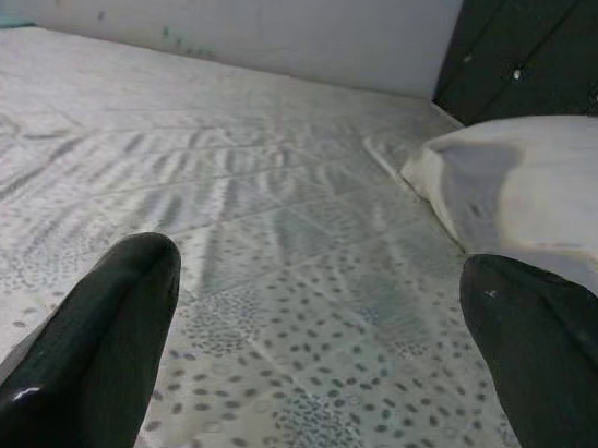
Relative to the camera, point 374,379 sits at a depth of 13 inches.
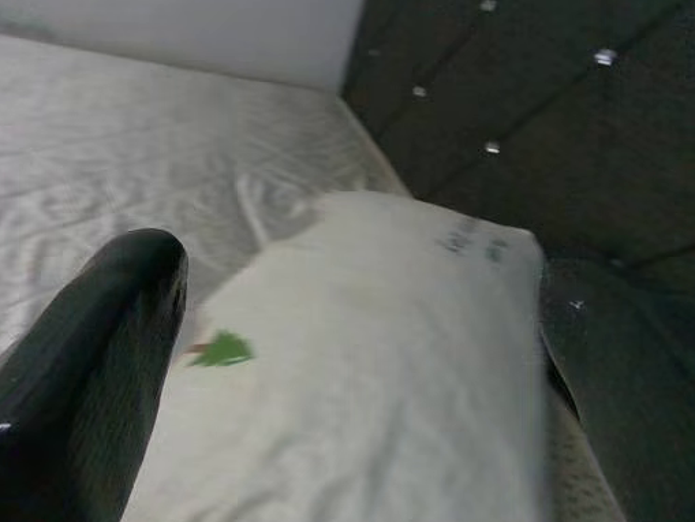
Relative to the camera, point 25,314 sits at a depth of 22 inches.
